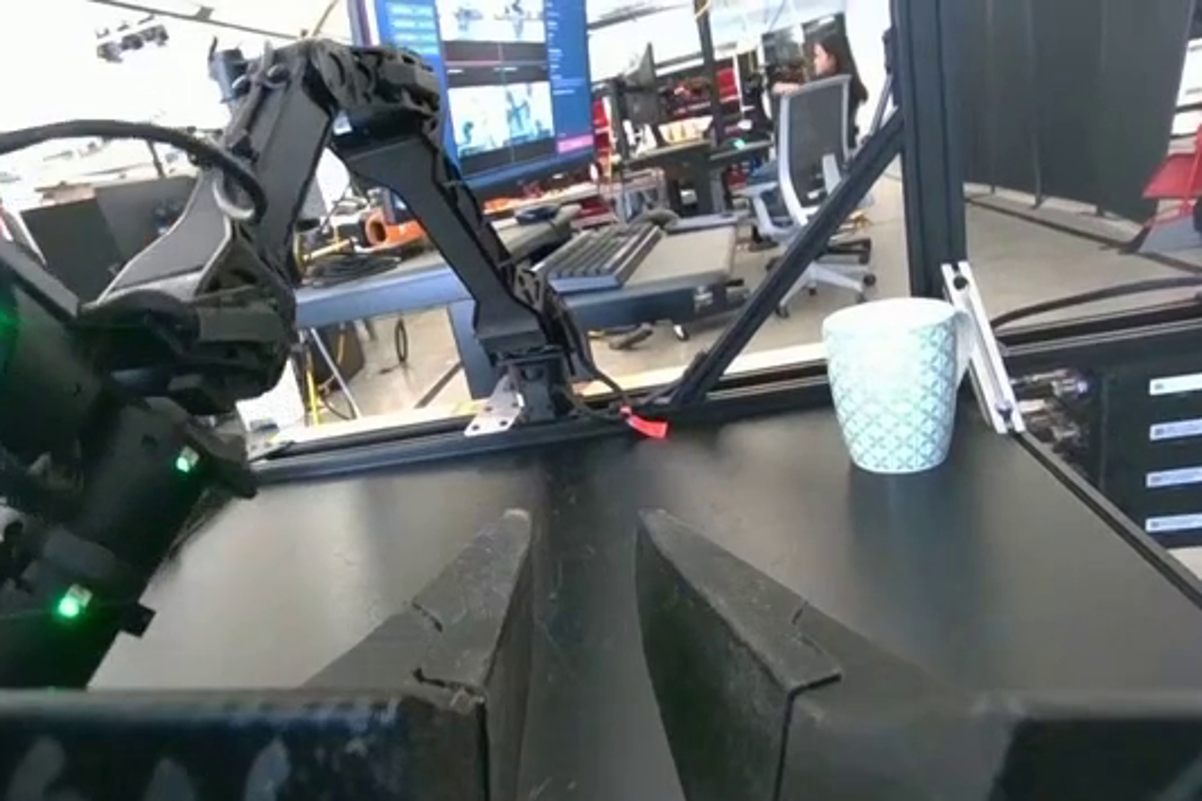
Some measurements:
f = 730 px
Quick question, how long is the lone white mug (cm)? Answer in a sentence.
End to end, the lone white mug spans about 12.5 cm.
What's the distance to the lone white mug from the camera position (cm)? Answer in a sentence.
The camera's distance to the lone white mug comes out to 47.7 cm.
